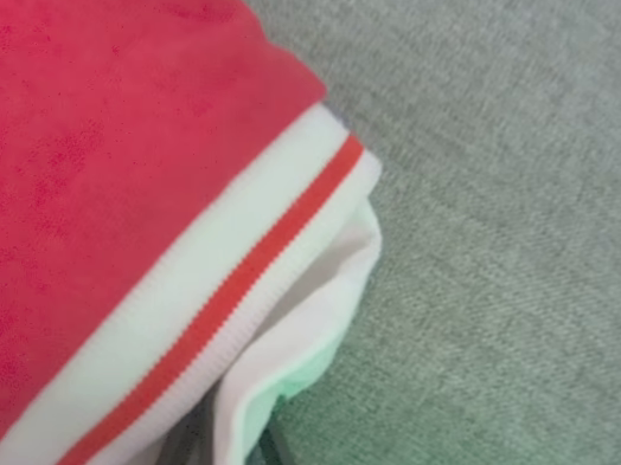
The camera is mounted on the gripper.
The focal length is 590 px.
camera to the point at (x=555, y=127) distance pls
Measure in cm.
12.8
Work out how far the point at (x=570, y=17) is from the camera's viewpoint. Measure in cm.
14.0
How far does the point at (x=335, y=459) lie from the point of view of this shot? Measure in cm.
9.1
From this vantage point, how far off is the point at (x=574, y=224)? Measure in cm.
12.2
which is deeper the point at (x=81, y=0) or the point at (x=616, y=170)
point at (x=616, y=170)
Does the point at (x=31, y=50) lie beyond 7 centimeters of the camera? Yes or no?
Yes.
